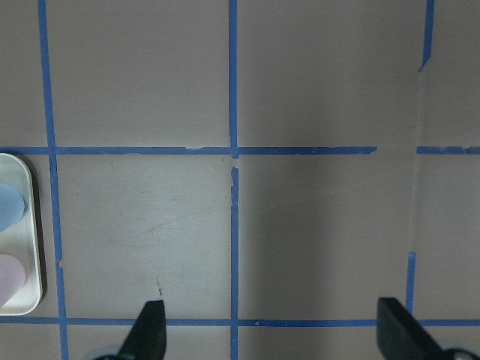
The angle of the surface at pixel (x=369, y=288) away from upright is 90 deg.
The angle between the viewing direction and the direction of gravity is 10 deg.
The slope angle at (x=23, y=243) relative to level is 1 deg.
